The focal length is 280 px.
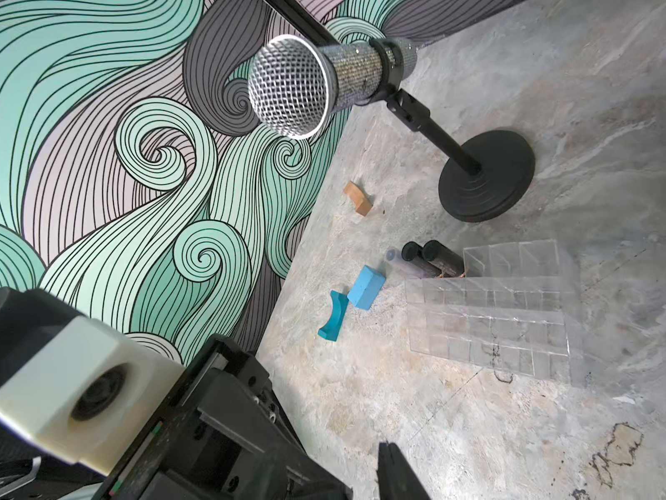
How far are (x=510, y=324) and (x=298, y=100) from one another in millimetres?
271

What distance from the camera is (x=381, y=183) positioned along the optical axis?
46.1 centimetres

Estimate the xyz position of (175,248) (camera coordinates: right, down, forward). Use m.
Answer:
(-0.312, -0.003, 0.545)

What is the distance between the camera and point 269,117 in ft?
0.58

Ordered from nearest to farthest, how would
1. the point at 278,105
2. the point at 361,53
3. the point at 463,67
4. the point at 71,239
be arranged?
the point at 278,105
the point at 361,53
the point at 463,67
the point at 71,239

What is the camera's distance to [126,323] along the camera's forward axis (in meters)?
0.52

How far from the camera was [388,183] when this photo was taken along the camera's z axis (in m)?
0.45

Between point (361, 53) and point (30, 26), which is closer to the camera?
point (361, 53)

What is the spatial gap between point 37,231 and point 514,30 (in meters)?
0.72

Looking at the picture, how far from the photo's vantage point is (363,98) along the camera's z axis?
0.21 m

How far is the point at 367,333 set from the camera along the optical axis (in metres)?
0.42

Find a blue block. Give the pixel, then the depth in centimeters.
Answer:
(366,286), 40.9 centimeters

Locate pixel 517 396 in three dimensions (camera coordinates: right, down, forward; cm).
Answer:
(17.0, 12.6, 26.4)

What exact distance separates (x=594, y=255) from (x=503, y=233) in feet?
0.24

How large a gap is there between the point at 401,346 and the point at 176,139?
1.685 feet

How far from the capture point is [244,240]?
2.039ft

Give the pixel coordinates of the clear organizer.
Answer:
(525, 311)

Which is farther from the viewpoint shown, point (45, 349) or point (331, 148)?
point (331, 148)

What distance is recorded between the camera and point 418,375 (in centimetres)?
34.3
